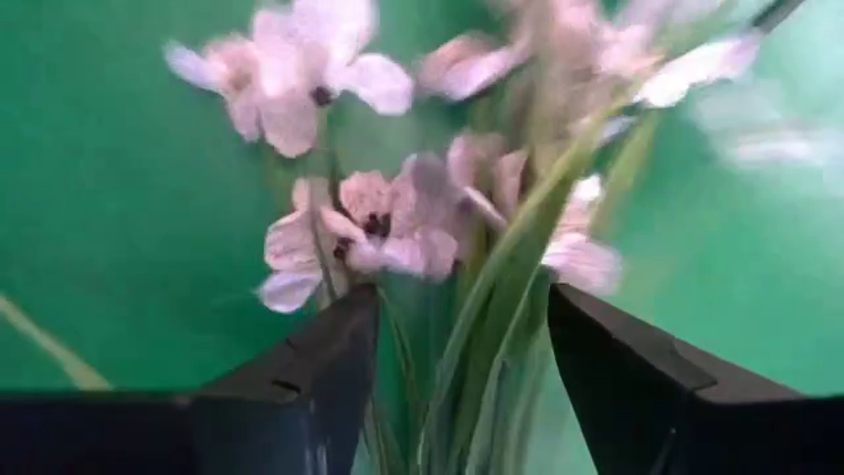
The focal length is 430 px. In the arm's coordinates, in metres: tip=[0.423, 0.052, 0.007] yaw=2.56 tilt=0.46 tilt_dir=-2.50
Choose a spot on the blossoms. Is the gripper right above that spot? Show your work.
Blossoms: pixel (369, 231)
Spot straight below the gripper: (461, 308)
Error right in the picture ≈ -0.023 m
Error up in the picture ≈ 0.019 m
Picture right, in the arm's axes = (cos(yaw), sin(yaw)) = (cos(2.56), sin(2.56)) = (-0.836, 0.549)
Picture up, in the arm's axes = (-sin(yaw), cos(yaw)) = (-0.549, -0.836)
Move = error right * picture right + error up * picture up = -0.023 * (-0.836, 0.549) + 0.019 * (-0.549, -0.836) = (0.009, -0.029) m
New position = tip + move = (0.423, 0.052) + (0.009, -0.029) = (0.432, 0.023) m
Distance to move = sqrt(0.009^2 + (-0.029)^2) = 0.030 m
Lined up (within 0.02 m)? 0.030 >= 0.02, so no
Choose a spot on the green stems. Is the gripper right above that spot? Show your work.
Green stems: pixel (464, 376)
Spot straight below the gripper: (461, 308)
Error right in the picture ≈ 0.002 m
Error up in the picture ≈ -0.018 m
Picture right, in the arm's axes = (cos(yaw), sin(yaw)) = (cos(2.56), sin(2.56)) = (-0.836, 0.549)
Picture up, in the arm's axes = (-sin(yaw), cos(yaw)) = (-0.549, -0.836)
Move = error right * picture right + error up * picture up = 0.002 * (-0.836, 0.549) + (-0.018) * (-0.549, -0.836) = (0.008, 0.016) m
New position = tip + move = (0.423, 0.052) + (0.008, 0.016) = (0.431, 0.068) m
Distance to move = sqrt(0.008^2 + 0.016^2) = 0.018 m
Lined up (within 0.02 m)? 0.018 < 0.02, so yes
